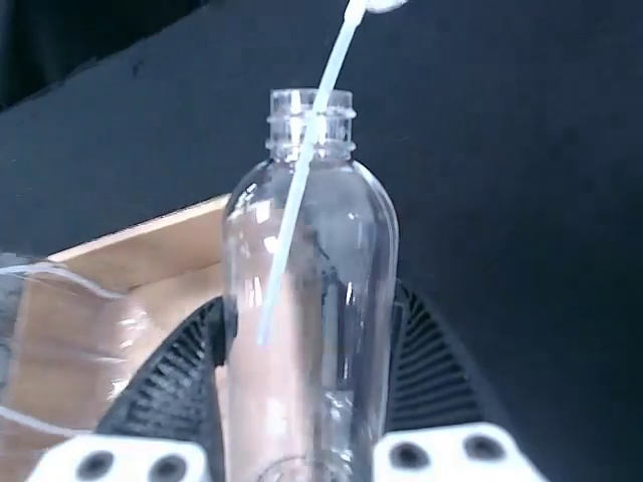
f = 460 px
**Does the surface at [76, 134] appear closer to the camera than the surface at [520, 106] in this picture?**
No.

**How far does the surface at [98, 337] lie from the point of view of this shot? Report lengths in centimetres. Round it.**
27 cm.

**What's the depth of the surface at [533, 103] in this frame? Report lengths in centimetres. Round it.**
23 cm.

**What's the camera's distance to the surface at [542, 372]? Report lengths in centimetres. Round it.**
19 cm.

**Range to the surface at [434, 69]? Report lengths in centimetres. Round it.**
26 cm.

